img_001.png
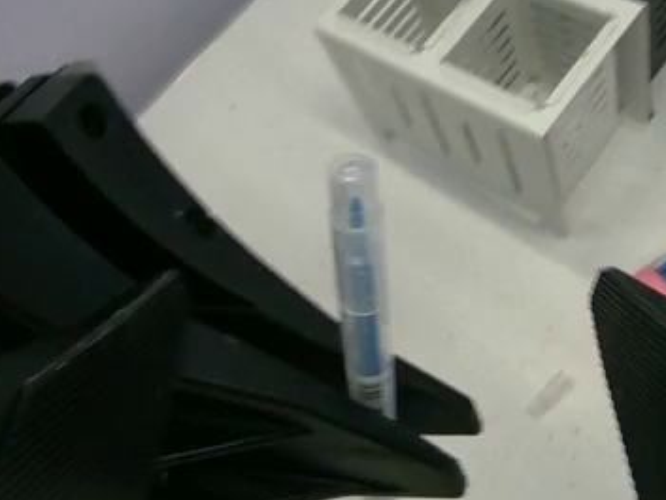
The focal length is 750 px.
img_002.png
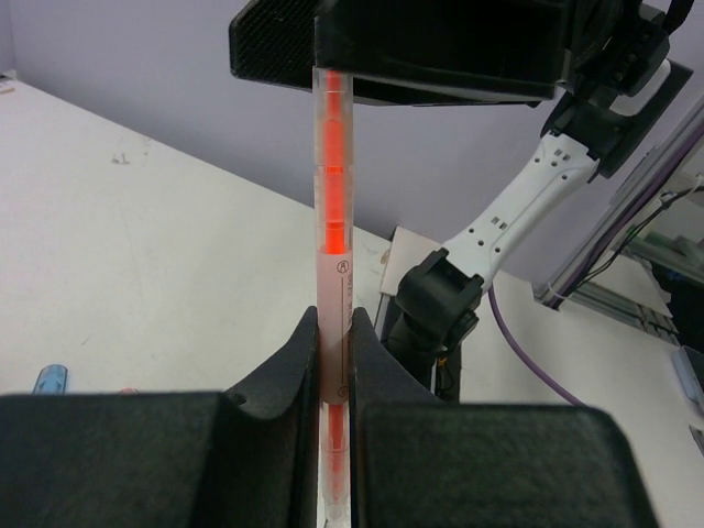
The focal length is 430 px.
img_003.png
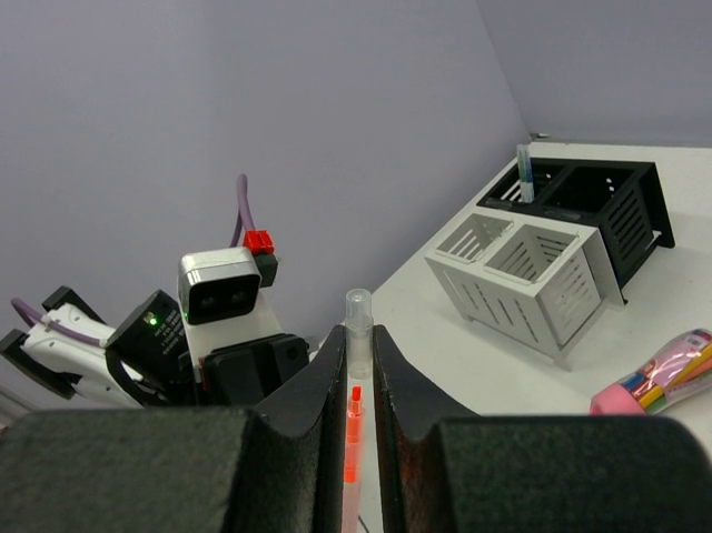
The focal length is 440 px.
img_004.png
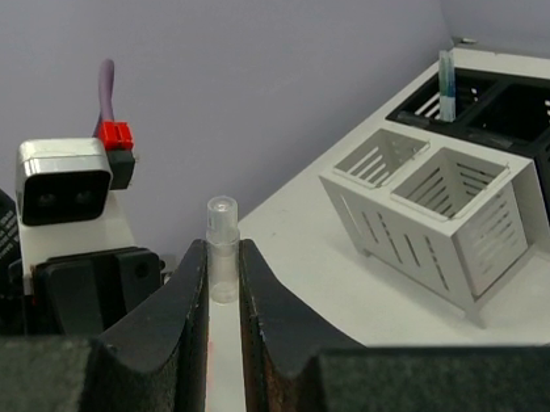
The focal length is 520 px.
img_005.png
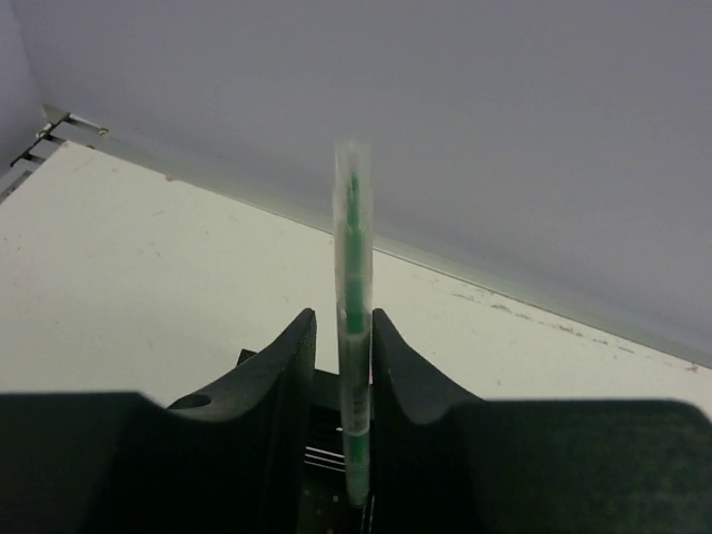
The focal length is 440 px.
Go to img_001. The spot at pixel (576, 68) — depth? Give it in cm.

40.3

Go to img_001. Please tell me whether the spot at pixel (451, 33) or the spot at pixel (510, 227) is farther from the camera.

spot at pixel (510, 227)

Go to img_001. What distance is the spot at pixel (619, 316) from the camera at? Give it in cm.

12.9

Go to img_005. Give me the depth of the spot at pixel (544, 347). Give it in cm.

40.8

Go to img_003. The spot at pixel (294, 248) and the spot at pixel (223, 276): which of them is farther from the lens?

spot at pixel (294, 248)

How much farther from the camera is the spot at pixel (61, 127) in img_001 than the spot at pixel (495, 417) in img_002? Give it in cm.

12.0

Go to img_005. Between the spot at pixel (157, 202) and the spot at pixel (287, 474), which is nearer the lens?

spot at pixel (287, 474)

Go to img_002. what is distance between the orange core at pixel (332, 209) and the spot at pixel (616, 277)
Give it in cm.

102.6

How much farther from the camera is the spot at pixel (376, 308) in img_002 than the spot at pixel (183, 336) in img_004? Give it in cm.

52.3

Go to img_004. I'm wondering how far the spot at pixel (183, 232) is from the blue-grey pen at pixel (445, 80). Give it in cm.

45.6

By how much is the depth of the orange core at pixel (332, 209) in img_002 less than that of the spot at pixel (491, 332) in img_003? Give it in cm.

49.3

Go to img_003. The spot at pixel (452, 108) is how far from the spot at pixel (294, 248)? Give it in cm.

41.9

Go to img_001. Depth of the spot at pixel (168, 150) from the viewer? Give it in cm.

68.2

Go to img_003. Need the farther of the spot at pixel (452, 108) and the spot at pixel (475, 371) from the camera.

spot at pixel (452, 108)

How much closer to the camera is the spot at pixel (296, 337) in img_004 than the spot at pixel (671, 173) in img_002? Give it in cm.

52.0

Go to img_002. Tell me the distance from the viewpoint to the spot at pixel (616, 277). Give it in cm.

95.3

